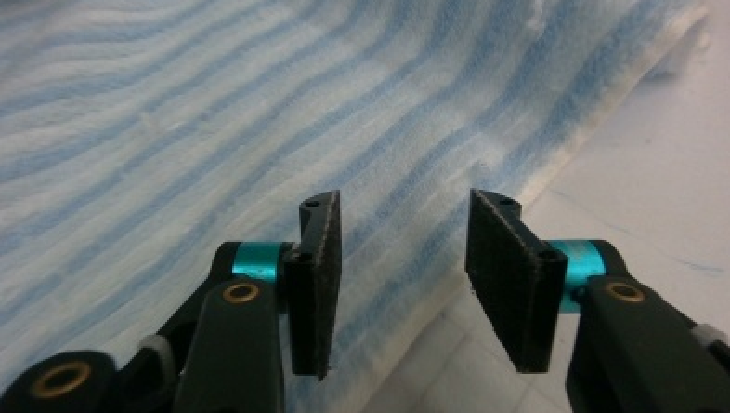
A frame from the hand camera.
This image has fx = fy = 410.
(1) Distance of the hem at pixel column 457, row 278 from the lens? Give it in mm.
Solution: around 116 mm
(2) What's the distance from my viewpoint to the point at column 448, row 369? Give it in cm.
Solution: around 10.4 cm
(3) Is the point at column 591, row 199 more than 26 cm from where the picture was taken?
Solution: no
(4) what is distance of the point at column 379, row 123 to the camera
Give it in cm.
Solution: around 13.7 cm
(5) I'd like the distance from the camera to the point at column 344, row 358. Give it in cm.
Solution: around 10.4 cm
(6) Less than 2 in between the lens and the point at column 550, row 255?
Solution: no
